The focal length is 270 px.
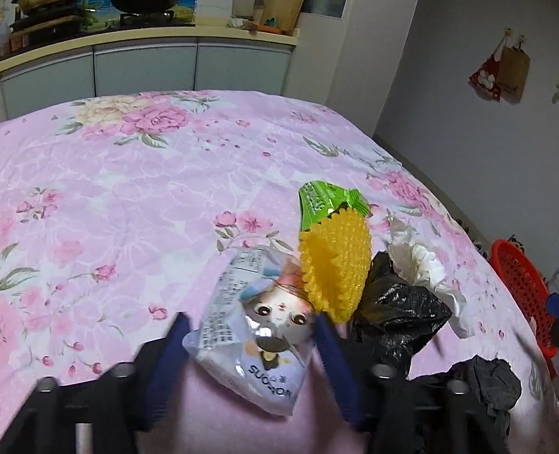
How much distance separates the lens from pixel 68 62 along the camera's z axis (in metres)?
0.550

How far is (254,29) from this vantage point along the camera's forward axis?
0.855m

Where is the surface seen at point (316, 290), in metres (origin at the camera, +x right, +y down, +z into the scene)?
(0.017, 0.029, 0.121)

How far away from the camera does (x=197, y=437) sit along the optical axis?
0.279ft

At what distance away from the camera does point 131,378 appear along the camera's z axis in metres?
0.064

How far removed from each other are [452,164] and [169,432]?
2226 millimetres

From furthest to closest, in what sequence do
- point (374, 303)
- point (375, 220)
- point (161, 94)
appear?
point (161, 94) → point (375, 220) → point (374, 303)

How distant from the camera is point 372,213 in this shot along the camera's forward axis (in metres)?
0.225

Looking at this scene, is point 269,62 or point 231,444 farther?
point 269,62

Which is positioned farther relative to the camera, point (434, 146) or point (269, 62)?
point (434, 146)

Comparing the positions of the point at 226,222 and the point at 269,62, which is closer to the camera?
the point at 226,222

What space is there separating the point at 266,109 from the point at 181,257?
10.79 inches

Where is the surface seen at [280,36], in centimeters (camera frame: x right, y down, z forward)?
(2.6, -73.5, 86.0)

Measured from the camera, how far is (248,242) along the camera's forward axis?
0.562ft

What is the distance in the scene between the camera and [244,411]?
9.9cm

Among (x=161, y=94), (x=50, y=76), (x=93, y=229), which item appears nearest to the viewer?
(x=93, y=229)

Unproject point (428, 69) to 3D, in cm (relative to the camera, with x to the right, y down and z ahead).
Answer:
(120.5, -126.2, 164.4)

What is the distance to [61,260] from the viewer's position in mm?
124

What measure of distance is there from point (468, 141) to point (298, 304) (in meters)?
2.110

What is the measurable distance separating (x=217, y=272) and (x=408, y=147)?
2.343 metres

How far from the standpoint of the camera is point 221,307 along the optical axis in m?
0.099

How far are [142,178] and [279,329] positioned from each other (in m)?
0.160

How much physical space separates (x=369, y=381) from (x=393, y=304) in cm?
5.5
